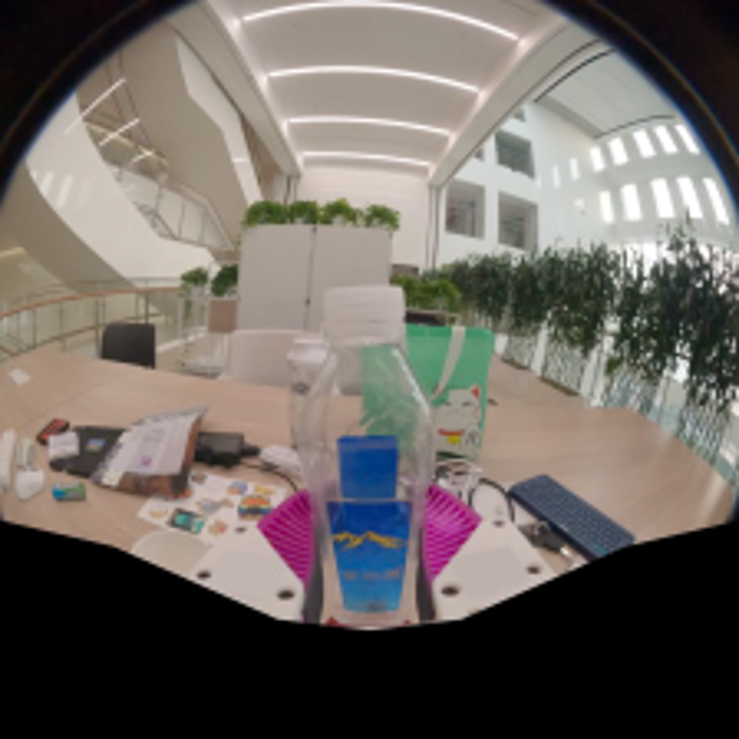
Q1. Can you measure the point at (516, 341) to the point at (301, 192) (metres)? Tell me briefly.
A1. Around 6.41 m, point to point.

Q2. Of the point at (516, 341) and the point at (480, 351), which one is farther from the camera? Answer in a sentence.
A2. That would be the point at (516, 341).

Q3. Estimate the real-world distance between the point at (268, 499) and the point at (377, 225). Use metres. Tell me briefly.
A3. approx 2.86 m

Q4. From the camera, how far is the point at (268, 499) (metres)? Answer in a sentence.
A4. That's 0.38 m.

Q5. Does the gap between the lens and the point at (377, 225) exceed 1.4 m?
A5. yep

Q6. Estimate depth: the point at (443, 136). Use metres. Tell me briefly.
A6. 4.82 m, roughly.

